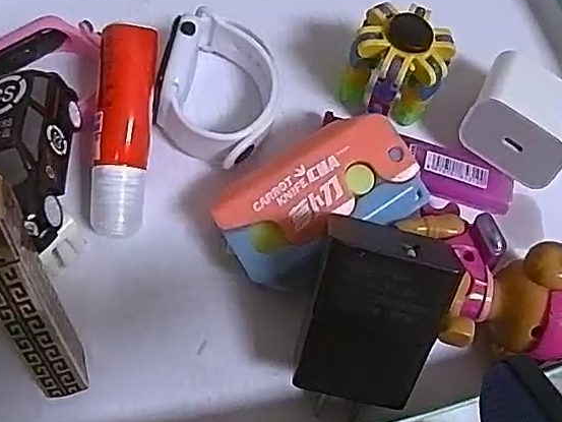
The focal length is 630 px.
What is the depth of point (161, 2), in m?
0.28
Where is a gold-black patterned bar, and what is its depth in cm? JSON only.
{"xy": [12, 281], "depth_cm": 15.8}
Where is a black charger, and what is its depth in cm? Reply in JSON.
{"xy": [378, 311], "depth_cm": 17.4}
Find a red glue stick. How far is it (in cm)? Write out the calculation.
Position in the image: (124, 118)
Edges: (115, 236), (131, 23)
Size in pixels = sqrt((131 - 115)^2 + (236 - 23)^2) = 214 px
Real size: about 7.7 cm
Depth = focal length * real size / size in pixels = 630 * 7.7 / 214 = 22.7 cm
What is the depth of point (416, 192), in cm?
20.9
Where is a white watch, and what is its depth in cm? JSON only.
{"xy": [215, 87], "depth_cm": 25.7}
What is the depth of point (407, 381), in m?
0.18
